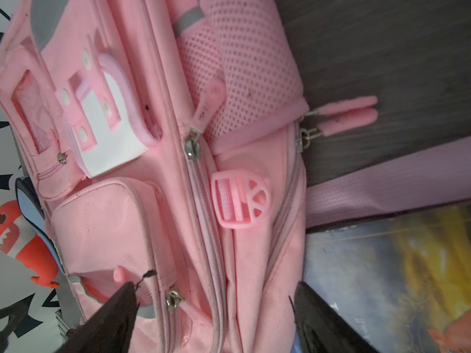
Is the claw left of the grey reflective strip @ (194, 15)?
A. No B. Yes
A
In the image, is the grey reflective strip down or up with respect to the bag @ (150, 99)?
A. up B. down
A
Gripper needs to line up with the bag @ (150, 99). Right or left?
A. right B. left
B
Looking at this image, if the gripper moves 3 cm forward, will the fingertips travel beyond the grey reflective strip?
A. Yes B. No
B
